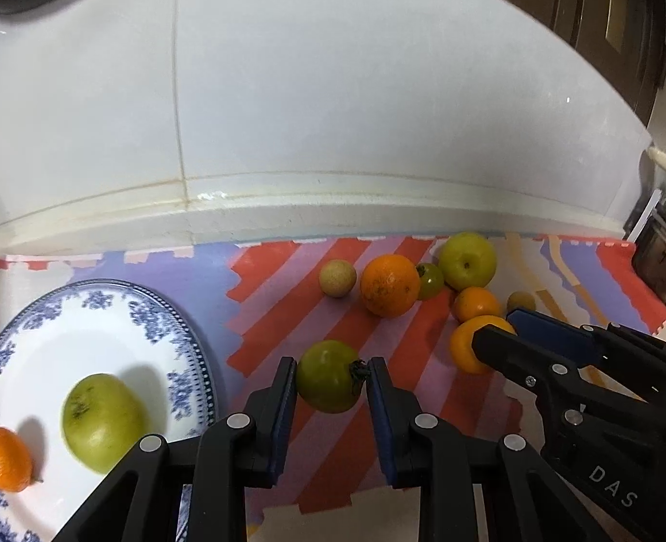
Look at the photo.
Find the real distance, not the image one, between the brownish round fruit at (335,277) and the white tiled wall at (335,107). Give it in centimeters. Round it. 12 cm
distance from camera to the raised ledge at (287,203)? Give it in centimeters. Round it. 22 cm
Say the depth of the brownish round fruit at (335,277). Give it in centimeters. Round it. 20 cm
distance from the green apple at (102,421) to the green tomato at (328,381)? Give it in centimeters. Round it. 10 cm
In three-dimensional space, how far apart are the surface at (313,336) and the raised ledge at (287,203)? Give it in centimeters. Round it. 10 cm
